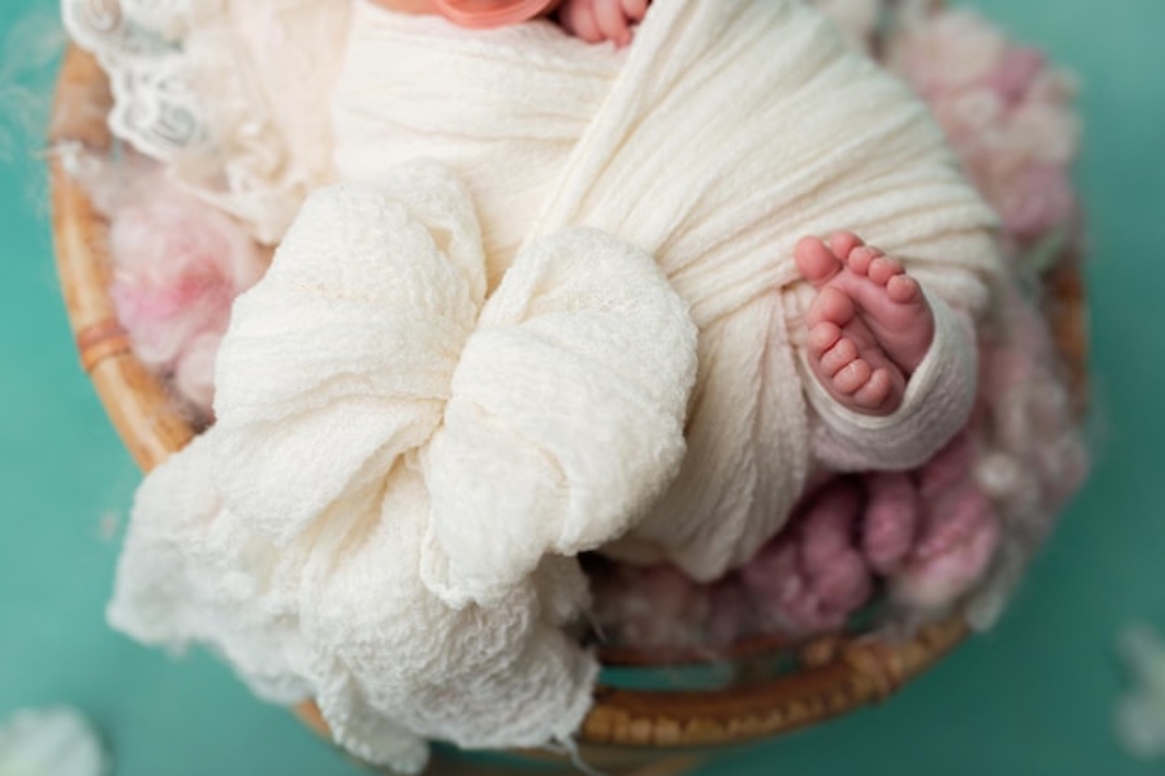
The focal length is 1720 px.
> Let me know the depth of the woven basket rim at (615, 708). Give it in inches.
~22.0 inches
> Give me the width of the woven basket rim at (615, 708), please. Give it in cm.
~32.0 centimetres
